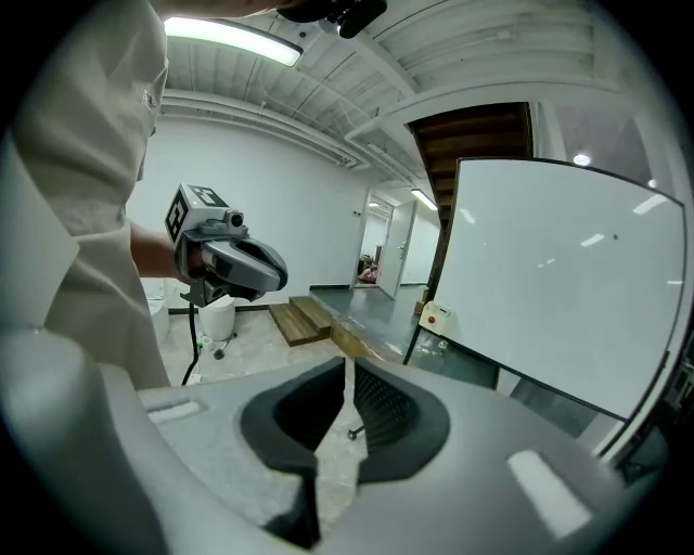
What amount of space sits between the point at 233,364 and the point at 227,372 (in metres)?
0.108

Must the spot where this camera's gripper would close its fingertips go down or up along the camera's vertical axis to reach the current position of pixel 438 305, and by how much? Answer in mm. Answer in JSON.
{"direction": "down", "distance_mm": 76}

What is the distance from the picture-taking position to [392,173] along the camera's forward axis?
111.20 inches

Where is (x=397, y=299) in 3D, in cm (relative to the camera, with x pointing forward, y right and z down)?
(318.1, 97.4, 46.1)

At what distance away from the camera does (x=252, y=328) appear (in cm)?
179.5

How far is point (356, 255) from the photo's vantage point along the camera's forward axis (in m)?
3.222

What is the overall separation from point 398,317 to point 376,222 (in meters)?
3.687

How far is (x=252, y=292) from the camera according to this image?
188mm

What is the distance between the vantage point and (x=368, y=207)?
3.097 meters

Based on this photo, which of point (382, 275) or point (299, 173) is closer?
point (299, 173)

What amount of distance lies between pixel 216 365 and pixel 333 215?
8.486ft

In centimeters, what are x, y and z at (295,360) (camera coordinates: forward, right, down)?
(147.2, -52.5, 82.8)

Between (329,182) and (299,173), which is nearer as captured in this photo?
(299,173)

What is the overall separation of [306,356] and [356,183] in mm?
2884

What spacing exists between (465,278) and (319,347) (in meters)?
1.621

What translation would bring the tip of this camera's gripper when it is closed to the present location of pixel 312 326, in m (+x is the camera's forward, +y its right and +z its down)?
(1.828, -0.433, 0.563)

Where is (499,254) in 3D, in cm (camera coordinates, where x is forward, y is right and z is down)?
(52.3, 61.1, -9.2)

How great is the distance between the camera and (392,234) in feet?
11.780

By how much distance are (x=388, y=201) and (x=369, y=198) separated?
2.058 ft

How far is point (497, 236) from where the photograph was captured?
526 mm

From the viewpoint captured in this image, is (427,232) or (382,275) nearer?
(382,275)

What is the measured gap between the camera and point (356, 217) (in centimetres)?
299.3

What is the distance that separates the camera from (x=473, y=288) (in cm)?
60.4

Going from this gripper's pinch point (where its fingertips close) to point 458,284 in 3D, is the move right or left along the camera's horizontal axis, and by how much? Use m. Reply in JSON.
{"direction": "right", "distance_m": 0.498}

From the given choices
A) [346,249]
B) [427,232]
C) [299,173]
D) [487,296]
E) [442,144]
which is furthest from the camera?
[427,232]

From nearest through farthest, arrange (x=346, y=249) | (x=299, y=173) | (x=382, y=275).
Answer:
1. (x=299, y=173)
2. (x=346, y=249)
3. (x=382, y=275)

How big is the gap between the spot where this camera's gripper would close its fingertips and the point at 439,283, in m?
0.759
